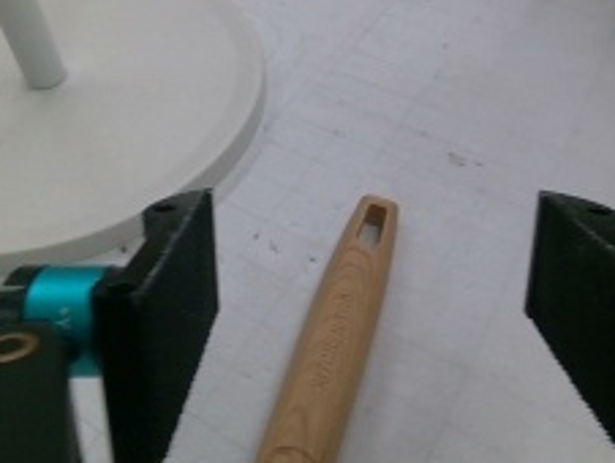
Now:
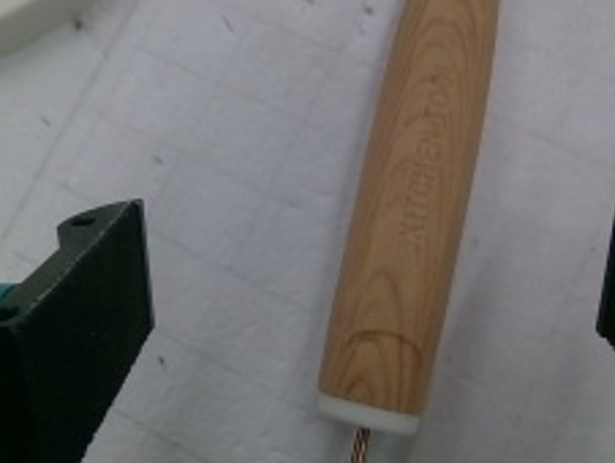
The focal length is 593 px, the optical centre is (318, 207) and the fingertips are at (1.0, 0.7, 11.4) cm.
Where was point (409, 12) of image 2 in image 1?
[334, 260]
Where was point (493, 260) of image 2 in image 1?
[380, 423]
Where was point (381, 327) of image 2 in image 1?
[293, 444]
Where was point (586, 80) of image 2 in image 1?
[446, 313]
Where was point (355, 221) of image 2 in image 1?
[284, 382]
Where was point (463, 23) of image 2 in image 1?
[365, 267]
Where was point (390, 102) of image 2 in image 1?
[315, 309]
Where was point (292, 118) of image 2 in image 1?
[254, 320]
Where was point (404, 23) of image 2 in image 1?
[330, 266]
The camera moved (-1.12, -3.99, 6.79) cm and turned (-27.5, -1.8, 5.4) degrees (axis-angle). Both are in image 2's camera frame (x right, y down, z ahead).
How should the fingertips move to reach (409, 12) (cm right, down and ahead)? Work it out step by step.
Same point in image 1: (334, 260)
Lens distortion: small
With the camera's turn undone = (334, 260) rotated by (27.5, 1.8, -5.4) degrees = (346, -40)
Shift in x = 346 - 409 = -63 px
Pixels from centre = 346 - 318 = 28 px
Depth = (focal length * move right - pixels from centre * move ahead) / shift = (593 * (-1.12) - 28 * 6.79) / (-63) = (-664.16 - 190.12) / (-63) = -854.28 / (-63) = 13.6 cm
Right of the camera = (x - centre x) * depth / focal length = (409 - 318) * 13.6 / 593 = 2.1 cm
Down from the camera = (y - centre y) * depth / focal length = (12 - 207) * 13.6 / 593 = -4.5 cm
From the fingertips = (right, down, depth) - fingertips = (2.1, -4.5, 13.6) - (1.0, 0.7, 11.4) = (1.1, -5.2, 2.2) cm
Between the fingers? no
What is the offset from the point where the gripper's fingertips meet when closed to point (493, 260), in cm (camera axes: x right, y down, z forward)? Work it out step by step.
Same point in image 1: (380, 423)
Lens distortion: small
With the camera's turn undone = (380, 423) rotated by (27.5, 1.8, -5.4) degrees = (402, 122)
Shift in y = 122 - 260 = -138 px
Pixels from centre = 122 - 207 = -85 px
Depth = (focal length * move down - pixels from centre * move ahead) / shift = (593 * (-3.99) - (-85) * 6.79) / (-138) = (-2366.07 - (-577.15)) / (-138) = -1788.92 / (-138) = 13.0 cm
Right of the camera = (x - centre x) * depth / focal length = (493 - 318) * 13.0 / 593 = 3.8 cm
Down from the camera = (y - centre y) * depth / focal length = (260 - 207) * 13.0 / 593 = 1.2 cm
From the fingertips = (right, down, depth) - fingertips = (3.8, 1.2, 13.0) - (1.0, 0.7, 11.4) = (2.8, 0.5, 1.6) cm
Between the fingers? maybe
